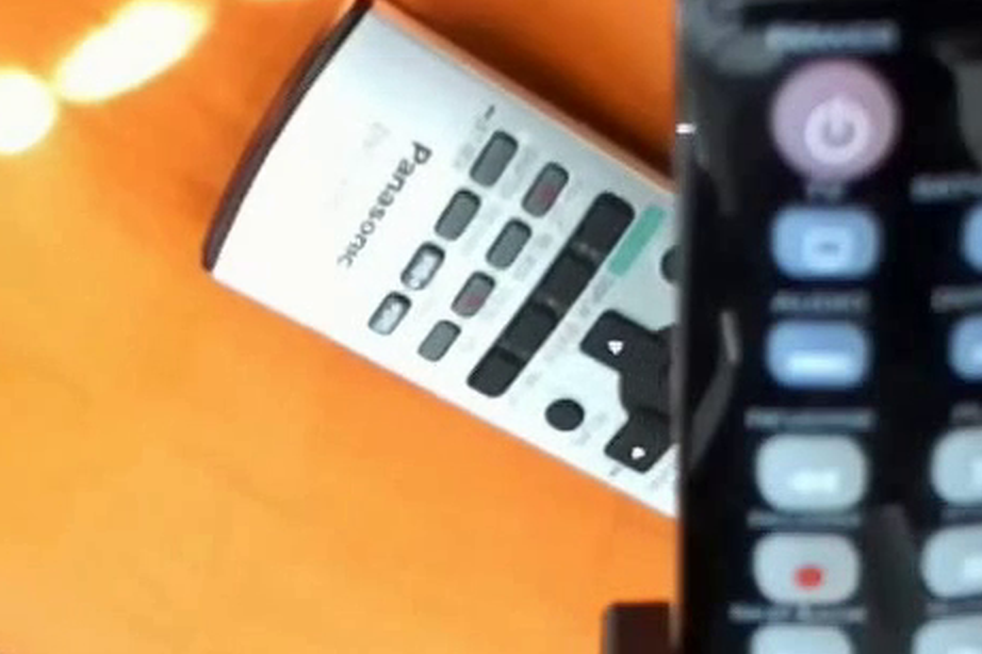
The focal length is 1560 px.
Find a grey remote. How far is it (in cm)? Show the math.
Pixel: (405, 229)
Edges: (429, 390), (574, 119)
Size in pixels = sqrt((574 - 429)^2 + (390 - 119)^2) = 307 px
True size: about 4.9 cm
Distance from the camera = focal length * true size / size in pixels = 1560 * 4.9 / 307 = 24.9 cm
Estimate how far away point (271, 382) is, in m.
0.266
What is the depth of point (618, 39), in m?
0.238
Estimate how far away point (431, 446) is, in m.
0.272
